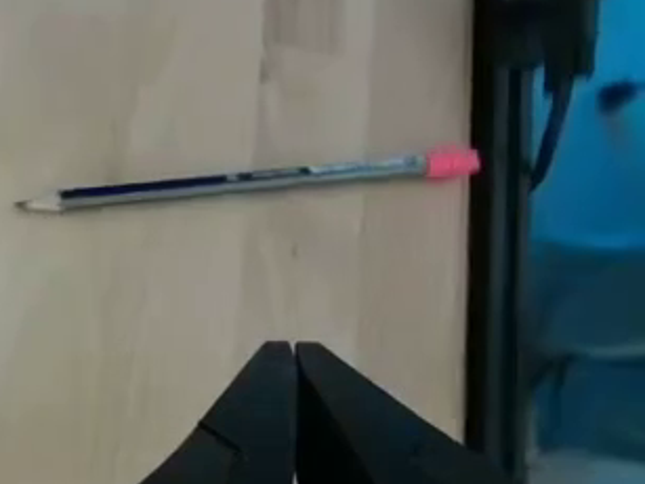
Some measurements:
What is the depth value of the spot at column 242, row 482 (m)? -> 0.06 m
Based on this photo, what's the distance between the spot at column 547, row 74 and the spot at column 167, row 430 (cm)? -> 21 cm
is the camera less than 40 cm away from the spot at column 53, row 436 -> yes
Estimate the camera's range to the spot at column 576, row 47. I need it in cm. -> 28 cm
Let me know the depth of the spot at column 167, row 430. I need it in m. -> 0.23 m
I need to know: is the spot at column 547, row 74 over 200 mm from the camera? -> yes
